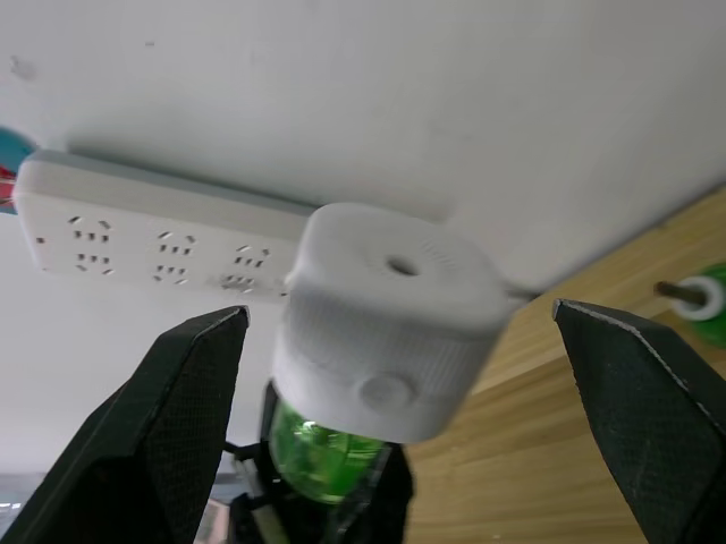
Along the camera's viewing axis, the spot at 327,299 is 9.1 centimetres out.
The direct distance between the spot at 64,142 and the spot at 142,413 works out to 21.0 centimetres.
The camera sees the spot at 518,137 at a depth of 22.5 centimetres.
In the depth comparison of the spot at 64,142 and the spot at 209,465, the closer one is the spot at 209,465.
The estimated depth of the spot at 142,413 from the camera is 6.1 centimetres.
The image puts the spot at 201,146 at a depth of 22.0 centimetres.
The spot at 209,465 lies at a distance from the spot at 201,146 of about 18.1 centimetres.
